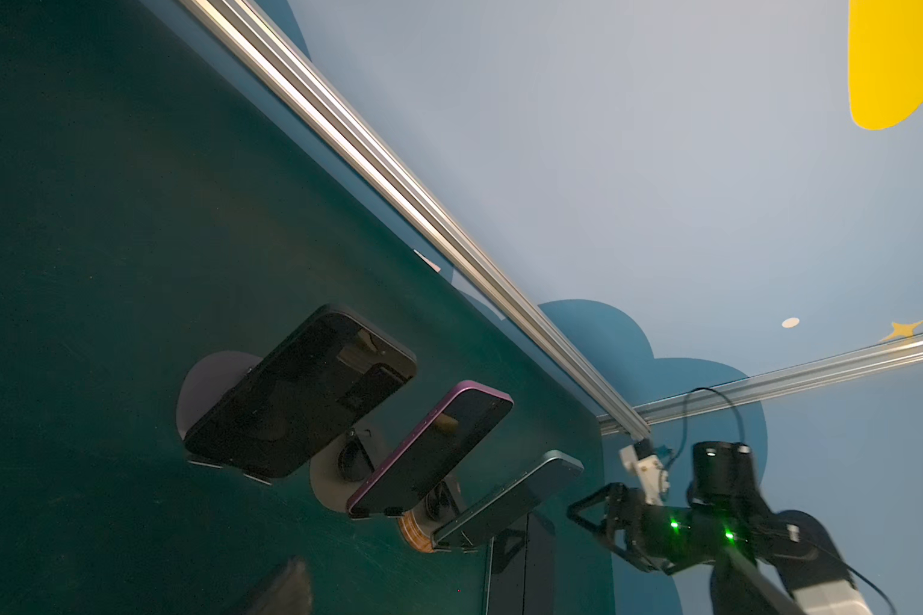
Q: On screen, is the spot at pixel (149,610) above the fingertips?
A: no
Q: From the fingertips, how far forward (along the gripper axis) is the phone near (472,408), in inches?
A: 7.5 inches
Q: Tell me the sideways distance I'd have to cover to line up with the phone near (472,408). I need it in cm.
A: left by 2.5 centimeters
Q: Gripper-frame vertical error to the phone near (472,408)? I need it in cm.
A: down by 9.4 centimeters
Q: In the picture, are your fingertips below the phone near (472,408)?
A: yes
